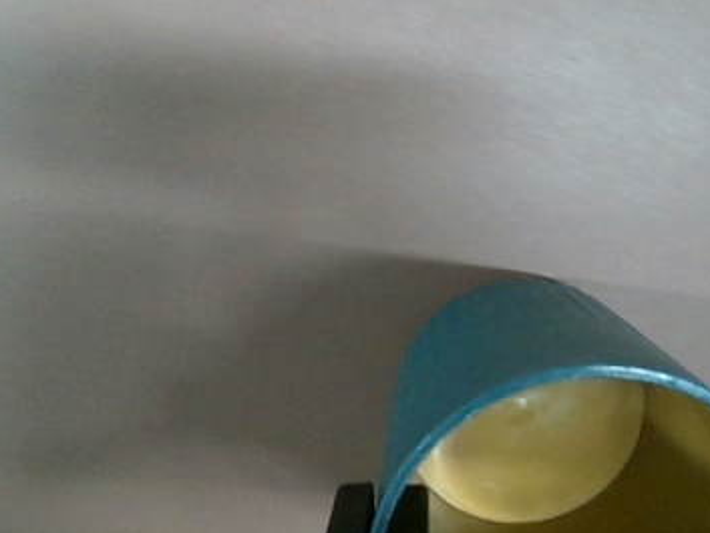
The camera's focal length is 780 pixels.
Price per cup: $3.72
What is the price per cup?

$3.72

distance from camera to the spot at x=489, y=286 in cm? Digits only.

22.7

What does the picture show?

A close view from a gripper camera shows a blue cup with a yellowish inside at the lower right, against a plain grey surface.

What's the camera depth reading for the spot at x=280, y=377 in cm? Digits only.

24.2

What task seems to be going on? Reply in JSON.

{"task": "gripping or handling a cup by its rim", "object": "blue cup with yellow interior"}

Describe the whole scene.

A blue cup with a shiny yellow interior sits at the lower right, partly cut off by the edge of the photo. Black gripper fingertips are at the bottom, one on each side of the cup's rim. The rest of the view is a plain greyish surface with soft shadows.

